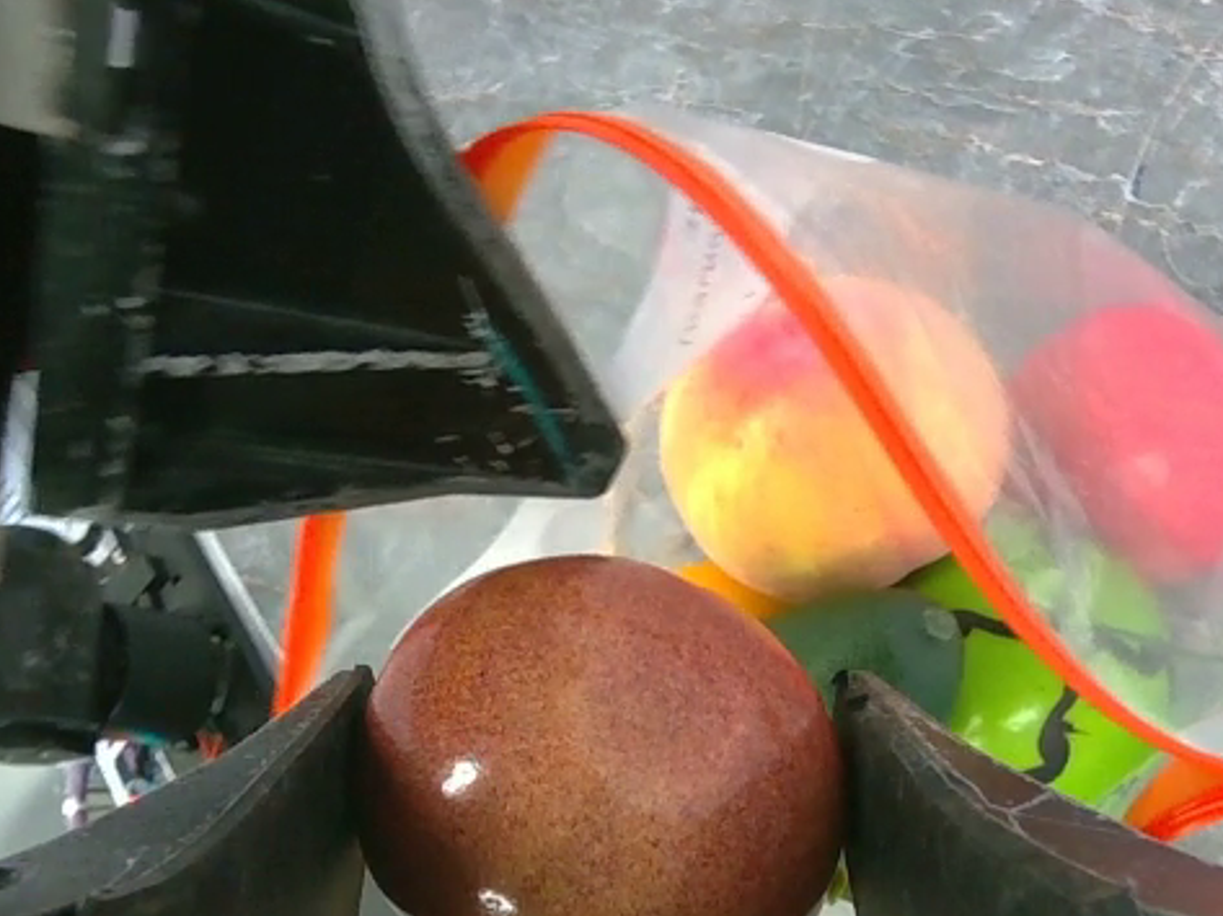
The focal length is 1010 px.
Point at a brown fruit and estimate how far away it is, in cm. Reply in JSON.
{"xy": [601, 787], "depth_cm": 11.1}
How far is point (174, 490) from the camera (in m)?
0.124
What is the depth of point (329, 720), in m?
0.120
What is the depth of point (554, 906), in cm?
11.0
